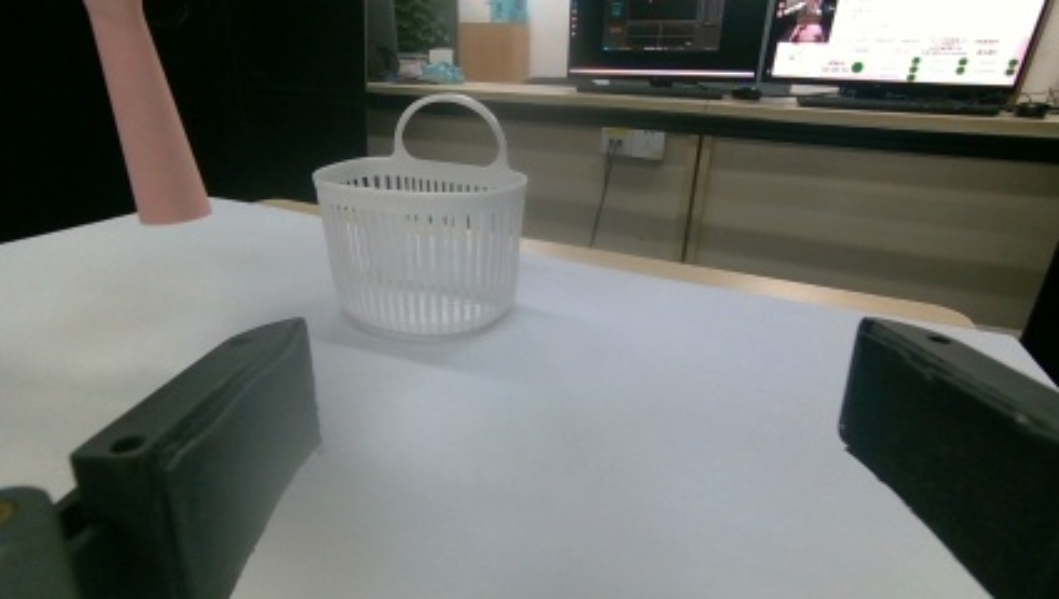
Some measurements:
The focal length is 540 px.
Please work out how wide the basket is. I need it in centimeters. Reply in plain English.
The basket is roughly 12.9 cm across.
